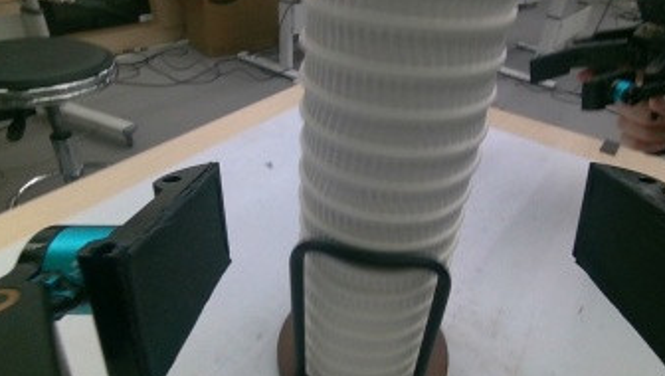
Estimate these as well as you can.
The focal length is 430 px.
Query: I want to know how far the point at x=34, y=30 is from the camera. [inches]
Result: About 62.4 in
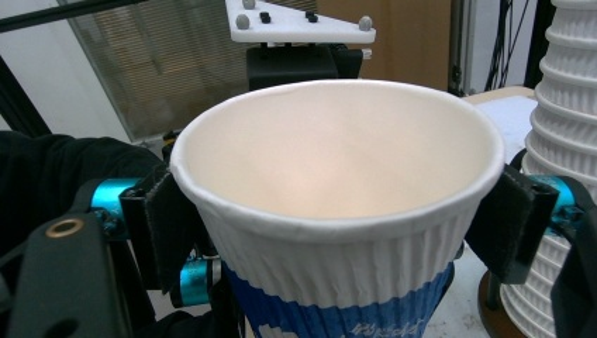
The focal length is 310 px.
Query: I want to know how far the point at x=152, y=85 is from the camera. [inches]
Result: About 88.8 in
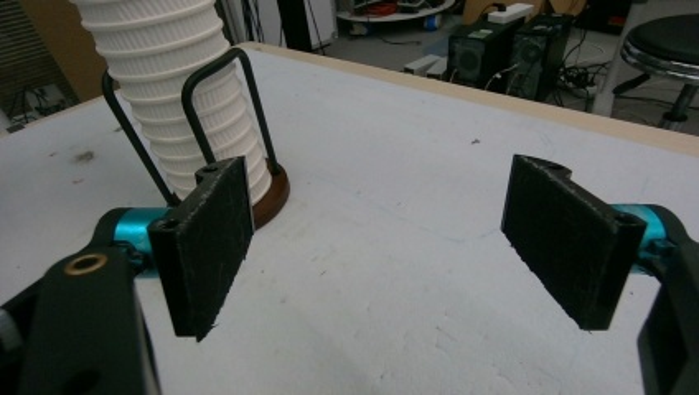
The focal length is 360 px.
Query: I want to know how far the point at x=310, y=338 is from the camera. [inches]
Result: About 8.3 in
